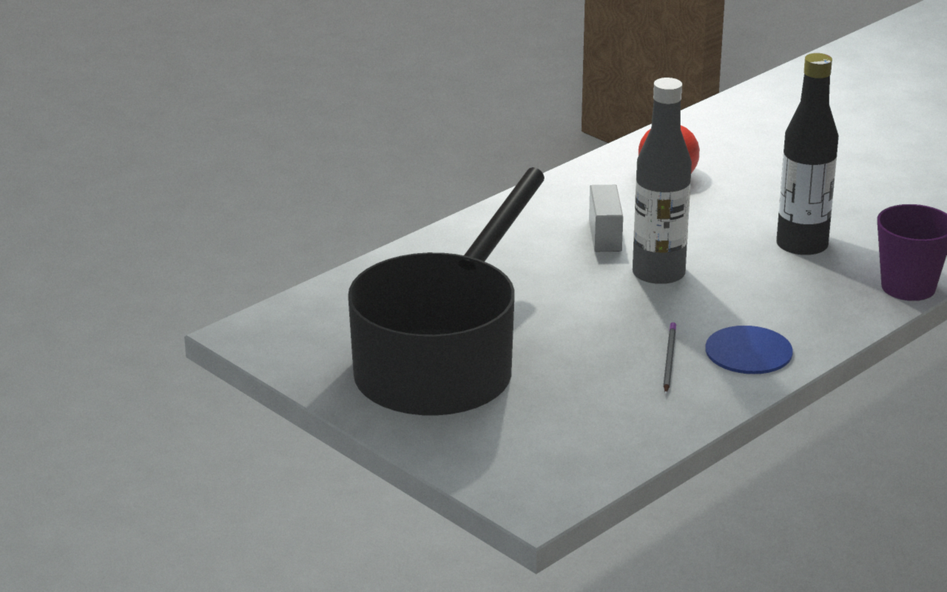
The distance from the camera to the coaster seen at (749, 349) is 7 feet.
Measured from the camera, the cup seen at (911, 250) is 7 feet away.
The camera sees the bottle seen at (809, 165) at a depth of 8 feet.
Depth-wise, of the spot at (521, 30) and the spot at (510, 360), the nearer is the spot at (510, 360).
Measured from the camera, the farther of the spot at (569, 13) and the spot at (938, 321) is the spot at (569, 13).
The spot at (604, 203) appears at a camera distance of 8 feet.
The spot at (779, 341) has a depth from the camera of 7 feet.
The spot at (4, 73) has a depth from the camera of 15 feet.
